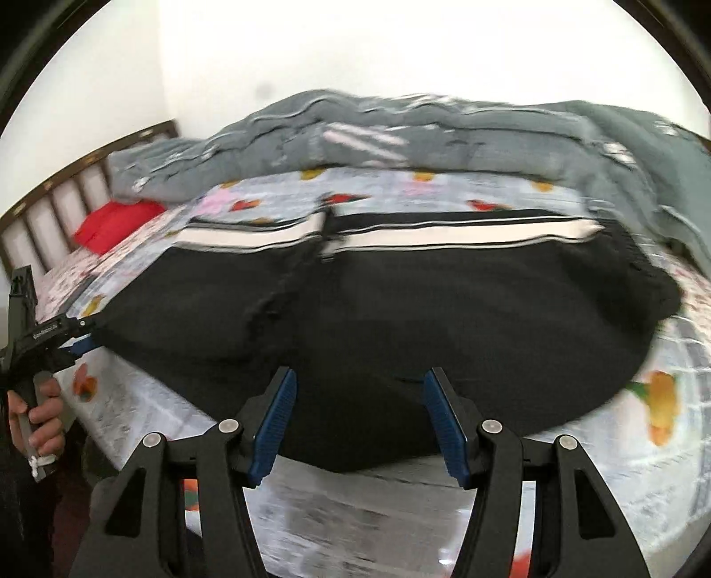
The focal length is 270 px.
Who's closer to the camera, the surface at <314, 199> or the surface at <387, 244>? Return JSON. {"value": "surface at <387, 244>"}
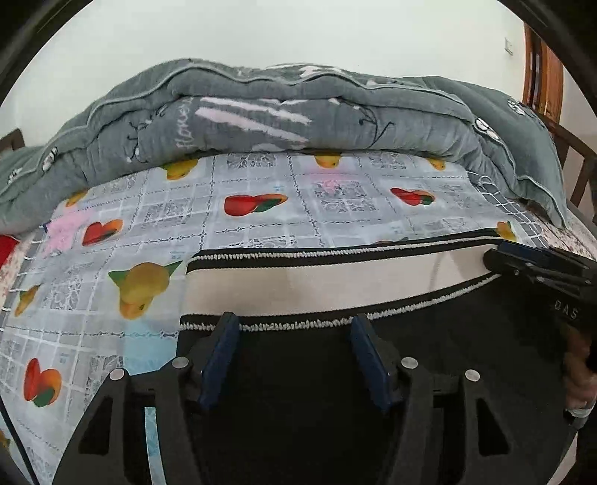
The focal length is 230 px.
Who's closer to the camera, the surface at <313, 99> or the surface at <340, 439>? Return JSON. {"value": "surface at <340, 439>"}
